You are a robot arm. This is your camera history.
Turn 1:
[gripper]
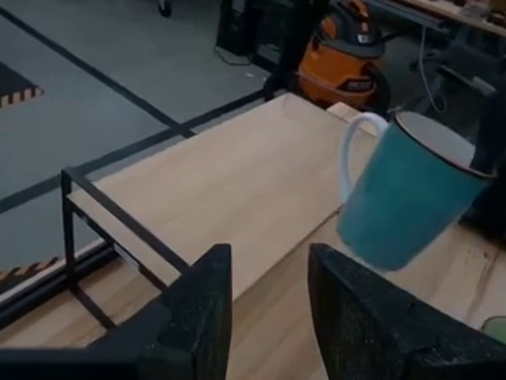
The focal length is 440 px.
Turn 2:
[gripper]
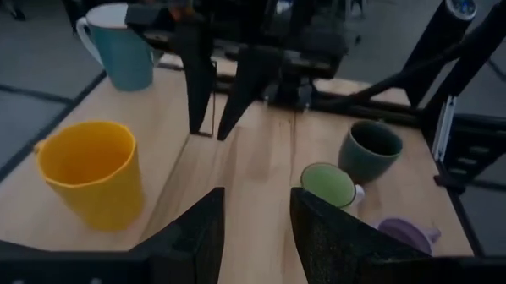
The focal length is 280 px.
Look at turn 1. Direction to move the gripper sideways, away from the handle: left.
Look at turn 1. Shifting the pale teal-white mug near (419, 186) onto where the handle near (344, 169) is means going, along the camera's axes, 0.013m left, 0.021m up and 0.185m forward.
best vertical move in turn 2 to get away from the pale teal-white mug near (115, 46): down
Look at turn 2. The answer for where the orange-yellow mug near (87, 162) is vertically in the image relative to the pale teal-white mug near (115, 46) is down.
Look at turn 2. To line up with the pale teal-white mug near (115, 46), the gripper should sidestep left.
